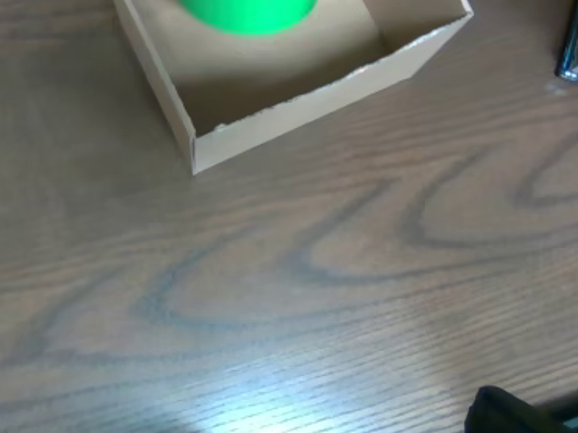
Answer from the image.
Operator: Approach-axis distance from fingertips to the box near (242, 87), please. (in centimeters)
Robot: Looks like 33.8 cm.
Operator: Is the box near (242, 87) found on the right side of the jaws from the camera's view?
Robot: yep
